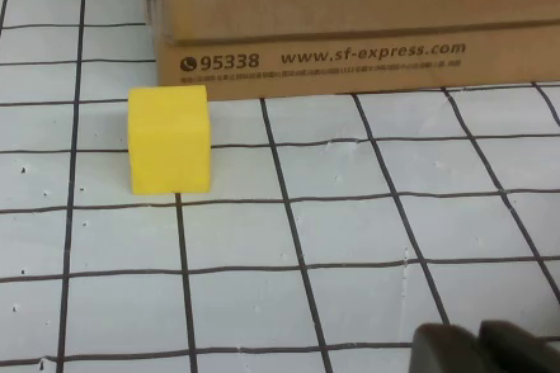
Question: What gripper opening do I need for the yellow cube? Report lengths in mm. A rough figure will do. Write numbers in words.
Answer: thirty-seven millimetres

